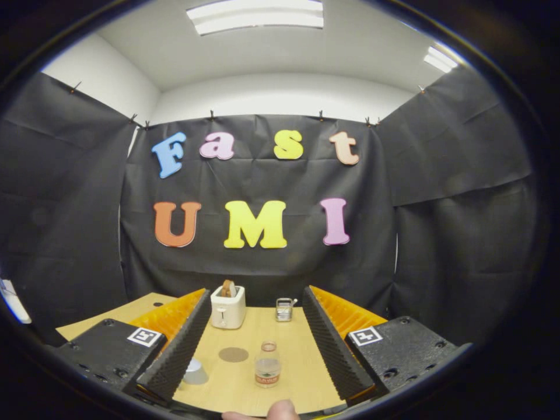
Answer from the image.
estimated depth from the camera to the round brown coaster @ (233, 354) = 436 millimeters
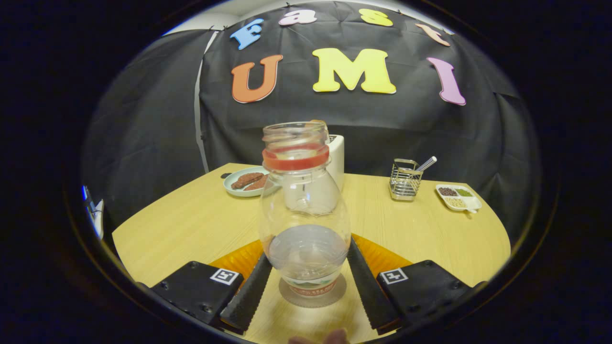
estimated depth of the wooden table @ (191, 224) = 311 millimeters
